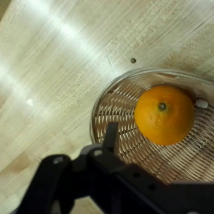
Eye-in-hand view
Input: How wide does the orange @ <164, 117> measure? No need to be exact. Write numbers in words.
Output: Six centimetres
